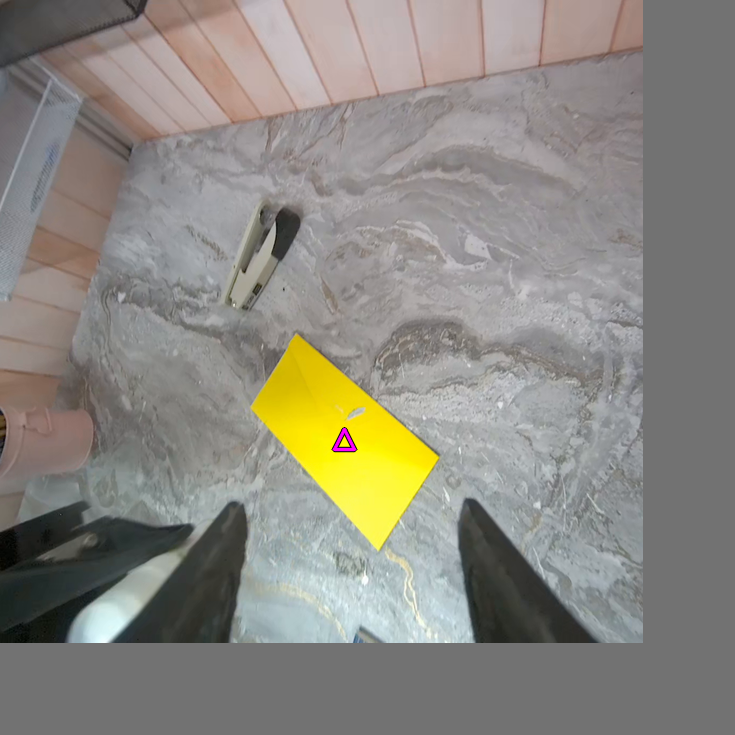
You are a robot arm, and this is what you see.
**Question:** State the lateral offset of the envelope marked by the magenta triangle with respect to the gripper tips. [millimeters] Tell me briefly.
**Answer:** Just about 2 mm left.

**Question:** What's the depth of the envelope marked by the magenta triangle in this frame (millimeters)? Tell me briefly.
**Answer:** I'd say 408 mm.

